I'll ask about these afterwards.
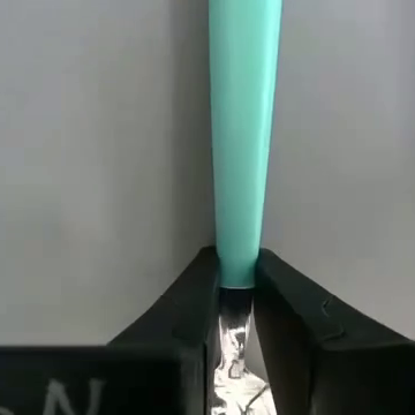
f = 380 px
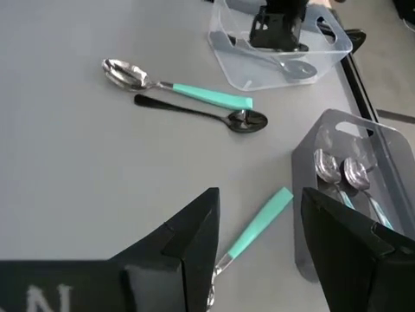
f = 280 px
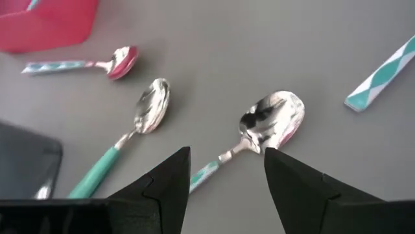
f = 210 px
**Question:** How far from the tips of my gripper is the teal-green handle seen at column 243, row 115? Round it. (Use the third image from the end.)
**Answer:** About 5 cm straight-line.

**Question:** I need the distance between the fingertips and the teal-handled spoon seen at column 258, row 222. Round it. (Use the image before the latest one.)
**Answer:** The gap is 21 cm.

